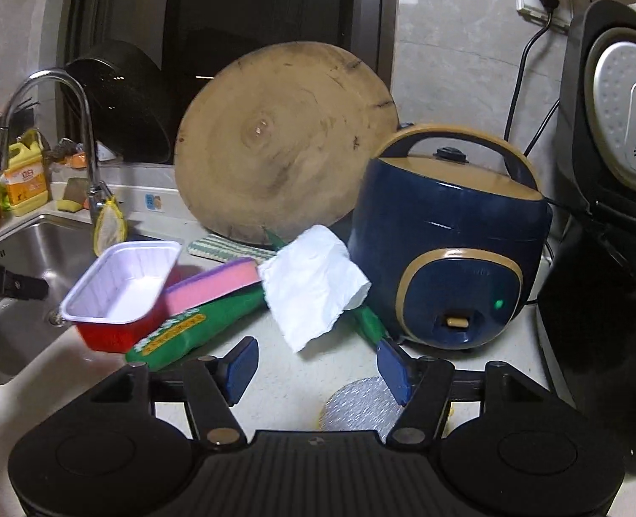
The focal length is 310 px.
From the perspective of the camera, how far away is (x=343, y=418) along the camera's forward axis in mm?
242

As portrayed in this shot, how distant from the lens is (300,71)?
410 millimetres

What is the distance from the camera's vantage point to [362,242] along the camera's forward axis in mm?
308

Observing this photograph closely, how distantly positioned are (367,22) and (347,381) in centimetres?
55.1

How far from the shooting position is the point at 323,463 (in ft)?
0.157

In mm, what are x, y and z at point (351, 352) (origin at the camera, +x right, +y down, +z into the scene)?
(35, 97, 315)

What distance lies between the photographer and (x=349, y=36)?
454mm

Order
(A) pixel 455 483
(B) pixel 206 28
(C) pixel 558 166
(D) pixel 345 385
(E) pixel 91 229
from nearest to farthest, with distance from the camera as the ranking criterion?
1. (A) pixel 455 483
2. (D) pixel 345 385
3. (C) pixel 558 166
4. (B) pixel 206 28
5. (E) pixel 91 229

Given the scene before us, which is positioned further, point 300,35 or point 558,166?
point 300,35

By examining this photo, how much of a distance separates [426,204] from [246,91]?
369 millimetres

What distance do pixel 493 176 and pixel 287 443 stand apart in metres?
0.320

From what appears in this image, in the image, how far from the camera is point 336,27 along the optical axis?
1.490 feet

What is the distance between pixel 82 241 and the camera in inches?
24.30

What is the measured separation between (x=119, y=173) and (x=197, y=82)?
0.326 metres

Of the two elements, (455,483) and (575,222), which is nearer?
(455,483)

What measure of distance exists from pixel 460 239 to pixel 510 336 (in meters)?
0.207

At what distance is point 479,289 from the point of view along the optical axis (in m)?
0.234

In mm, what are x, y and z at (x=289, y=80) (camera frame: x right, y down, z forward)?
(-41, -267, 418)

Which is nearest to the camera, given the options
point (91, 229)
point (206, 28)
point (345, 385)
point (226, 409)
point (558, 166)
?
point (226, 409)

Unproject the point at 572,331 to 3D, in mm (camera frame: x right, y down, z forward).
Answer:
(259, 71, 236)

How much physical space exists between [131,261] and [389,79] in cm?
45.9

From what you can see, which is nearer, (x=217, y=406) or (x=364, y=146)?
(x=217, y=406)

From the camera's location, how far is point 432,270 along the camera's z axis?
9.45 inches
